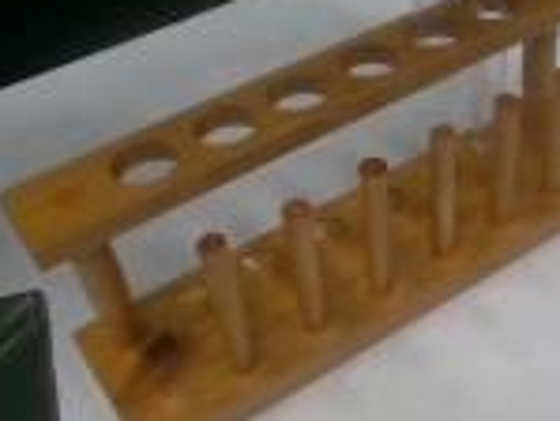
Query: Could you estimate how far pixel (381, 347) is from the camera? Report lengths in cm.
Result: 30.8 cm
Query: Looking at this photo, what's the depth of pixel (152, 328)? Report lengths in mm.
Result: 312 mm
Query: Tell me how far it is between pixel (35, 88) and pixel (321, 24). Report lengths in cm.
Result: 17.2 cm
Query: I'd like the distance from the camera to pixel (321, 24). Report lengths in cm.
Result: 51.3 cm
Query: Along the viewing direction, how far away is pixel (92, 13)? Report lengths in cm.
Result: 114.9 cm
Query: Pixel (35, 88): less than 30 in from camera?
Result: Yep
